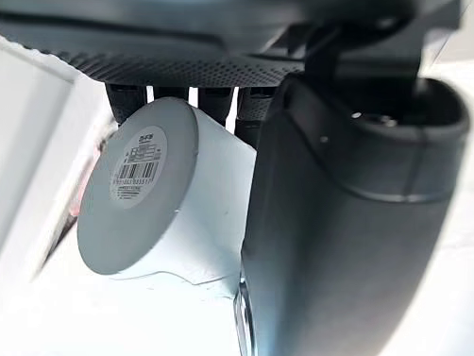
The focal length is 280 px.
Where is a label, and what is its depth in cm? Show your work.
Position in the image: (137, 171)
Endpoints: (120, 204), (160, 128)
Apparent span = sqrt((160 - 120)^2 + (204 - 128)^2) = 86 px
True span: about 3.0 cm
Depth = focal length * true span / apparent span = 280 * 3.0 / 86 = 9.8 cm
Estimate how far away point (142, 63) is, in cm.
8.2
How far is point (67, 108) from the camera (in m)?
0.371
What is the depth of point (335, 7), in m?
0.045
